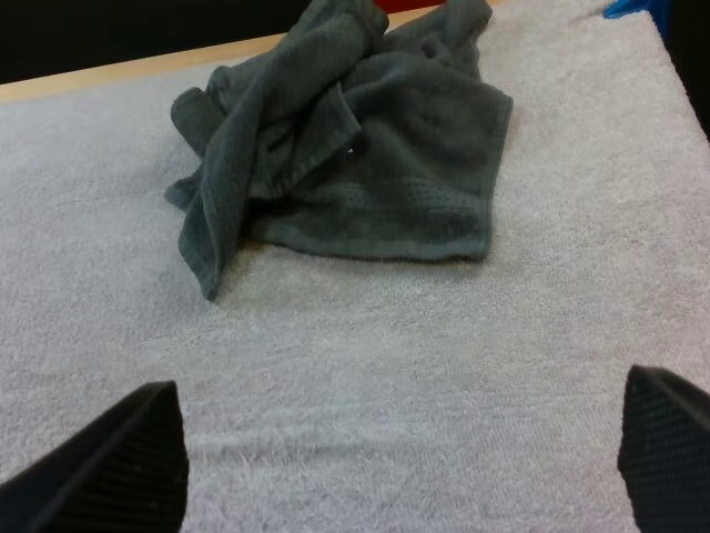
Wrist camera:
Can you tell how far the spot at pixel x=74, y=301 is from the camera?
about 0.486 m
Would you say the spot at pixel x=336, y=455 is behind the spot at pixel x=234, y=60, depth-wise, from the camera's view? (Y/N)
N
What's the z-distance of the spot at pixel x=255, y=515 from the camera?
about 0.345 m
